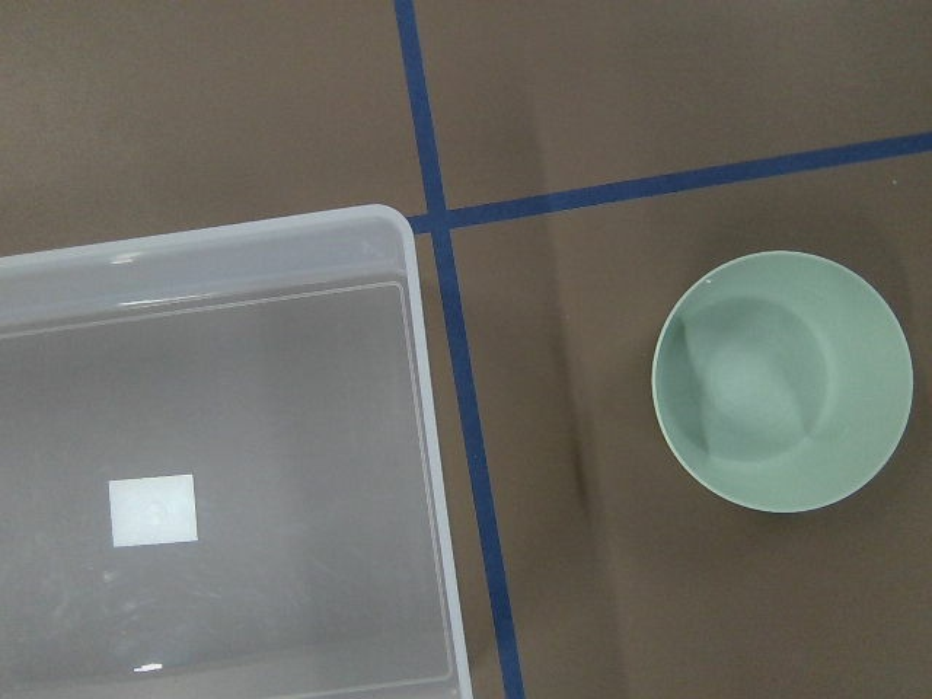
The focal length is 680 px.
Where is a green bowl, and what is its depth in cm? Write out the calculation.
Position in the image: (781, 377)
Endpoints: (782, 252), (782, 511)
Apparent span = 511 - 252 = 259 px
Real span ≈ 12.5 cm
Depth = focal length * real span / apparent span = 680 * 12.5 / 259 = 32.8 cm
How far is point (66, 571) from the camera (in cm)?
35.3
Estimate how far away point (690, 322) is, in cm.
35.1
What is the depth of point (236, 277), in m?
0.33
